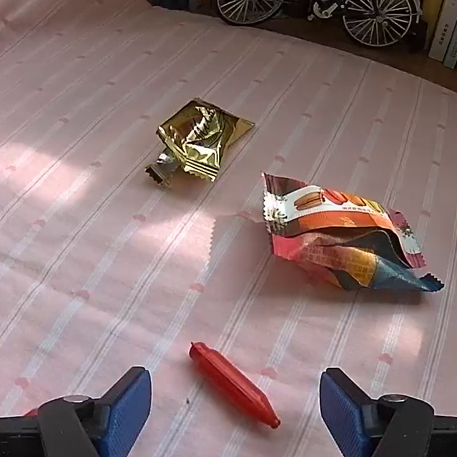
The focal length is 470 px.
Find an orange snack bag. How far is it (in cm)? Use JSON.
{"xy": [344, 236], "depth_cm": 19.5}
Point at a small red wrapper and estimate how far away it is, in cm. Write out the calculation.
Location: (234, 386)
Endpoints: (191, 344), (277, 427)
Size in pixels = √((277 - 191)² + (427 - 344)²) = 120 px
Actual size ≈ 4.7 cm
Depth = focal length × actual size / size in pixels = 470 × 4.7 / 120 = 18.4 cm
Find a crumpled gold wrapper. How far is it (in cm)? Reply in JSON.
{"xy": [201, 139], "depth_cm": 23.9}
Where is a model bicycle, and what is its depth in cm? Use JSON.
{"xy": [316, 2], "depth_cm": 35.6}
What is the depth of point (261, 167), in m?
0.257
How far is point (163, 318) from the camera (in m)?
0.198
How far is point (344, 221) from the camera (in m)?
0.195
